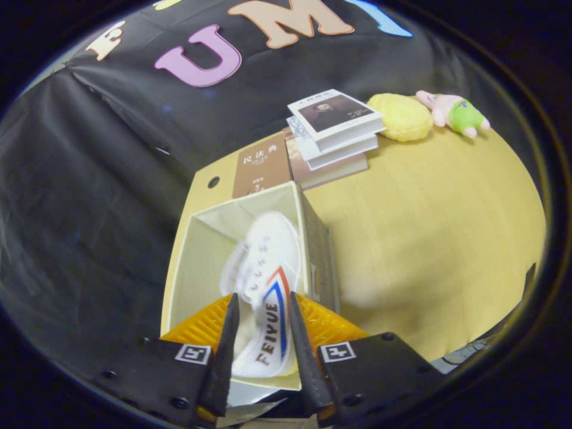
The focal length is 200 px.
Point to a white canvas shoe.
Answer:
[267, 262]

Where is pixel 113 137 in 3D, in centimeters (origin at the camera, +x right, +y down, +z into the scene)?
(-73.8, -40.6, 53.6)

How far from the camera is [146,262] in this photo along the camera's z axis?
0.636 metres

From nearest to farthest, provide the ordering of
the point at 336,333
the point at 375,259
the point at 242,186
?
the point at 336,333, the point at 375,259, the point at 242,186

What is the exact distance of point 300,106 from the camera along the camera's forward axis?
1.629 ft

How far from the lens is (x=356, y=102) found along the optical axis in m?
0.395

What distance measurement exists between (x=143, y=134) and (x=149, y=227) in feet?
1.698

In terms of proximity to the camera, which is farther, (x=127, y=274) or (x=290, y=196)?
(x=127, y=274)

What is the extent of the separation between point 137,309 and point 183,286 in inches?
22.90

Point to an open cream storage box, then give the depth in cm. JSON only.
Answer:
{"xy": [191, 262], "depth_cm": 27.7}

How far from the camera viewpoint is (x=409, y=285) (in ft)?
0.832

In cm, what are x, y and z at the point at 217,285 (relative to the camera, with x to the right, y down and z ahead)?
(-11.9, 14.2, 30.7)

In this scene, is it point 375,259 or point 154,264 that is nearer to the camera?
point 375,259

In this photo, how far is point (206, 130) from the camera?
768mm

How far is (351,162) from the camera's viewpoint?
15.62 inches

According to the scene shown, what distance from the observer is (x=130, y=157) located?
63.0cm

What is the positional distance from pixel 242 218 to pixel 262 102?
2.187 feet

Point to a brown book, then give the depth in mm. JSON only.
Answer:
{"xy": [262, 170], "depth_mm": 509}

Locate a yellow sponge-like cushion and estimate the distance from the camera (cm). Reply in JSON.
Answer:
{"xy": [402, 115], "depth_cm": 33.0}

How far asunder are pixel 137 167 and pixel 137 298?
2.130ft

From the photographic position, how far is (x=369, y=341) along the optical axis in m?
0.065
